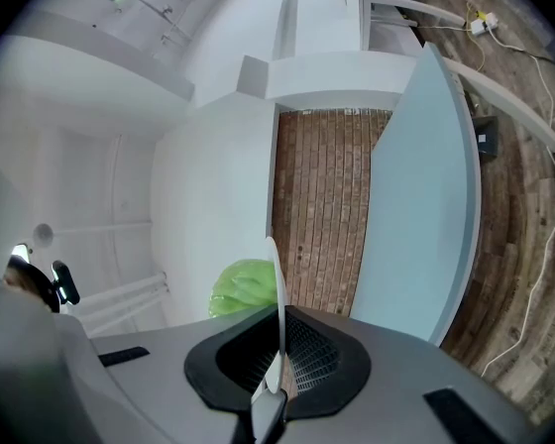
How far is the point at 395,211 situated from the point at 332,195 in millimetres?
527

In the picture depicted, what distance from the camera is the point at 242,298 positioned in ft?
0.347

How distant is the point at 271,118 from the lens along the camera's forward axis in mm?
936

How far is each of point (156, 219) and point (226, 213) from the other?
1123 mm

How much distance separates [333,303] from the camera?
3.154ft

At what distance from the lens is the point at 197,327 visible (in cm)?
6.4

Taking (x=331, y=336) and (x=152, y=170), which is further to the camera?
(x=152, y=170)

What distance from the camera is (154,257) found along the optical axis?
5.158 ft

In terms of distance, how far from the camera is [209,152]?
1.139 m

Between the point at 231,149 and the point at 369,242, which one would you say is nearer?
the point at 369,242

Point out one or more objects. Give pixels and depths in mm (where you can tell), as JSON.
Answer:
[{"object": "cabbage", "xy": [242, 285], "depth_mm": 109}, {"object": "plate", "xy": [279, 283]}]

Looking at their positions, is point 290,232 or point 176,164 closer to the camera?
point 290,232

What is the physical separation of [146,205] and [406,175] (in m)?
2.322

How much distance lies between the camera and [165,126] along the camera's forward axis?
1.260 meters

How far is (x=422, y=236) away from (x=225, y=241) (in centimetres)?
113.2

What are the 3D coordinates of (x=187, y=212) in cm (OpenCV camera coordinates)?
(-82.3, -9.4, 126.5)

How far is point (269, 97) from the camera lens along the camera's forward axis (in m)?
0.883

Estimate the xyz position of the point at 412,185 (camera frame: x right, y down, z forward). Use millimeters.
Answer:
(372, -106, 321)
